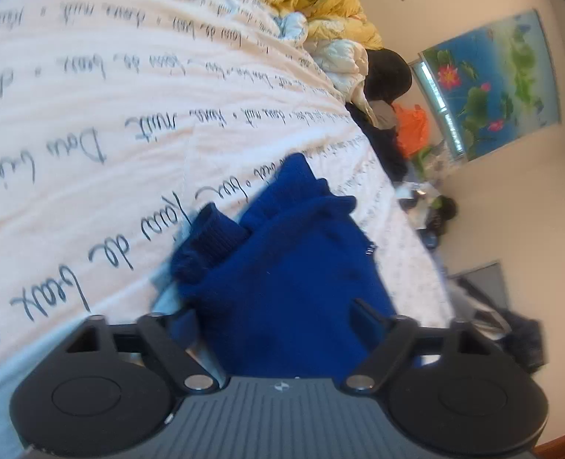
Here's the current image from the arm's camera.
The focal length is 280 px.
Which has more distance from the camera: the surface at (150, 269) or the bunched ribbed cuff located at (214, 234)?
The bunched ribbed cuff located at (214, 234).
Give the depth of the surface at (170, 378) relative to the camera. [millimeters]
61 mm.
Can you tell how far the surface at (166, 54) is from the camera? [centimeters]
20.1 cm.
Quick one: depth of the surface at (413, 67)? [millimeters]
1818 mm.
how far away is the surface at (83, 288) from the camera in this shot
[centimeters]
10.5 cm.
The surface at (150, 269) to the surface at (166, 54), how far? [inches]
7.8 in.
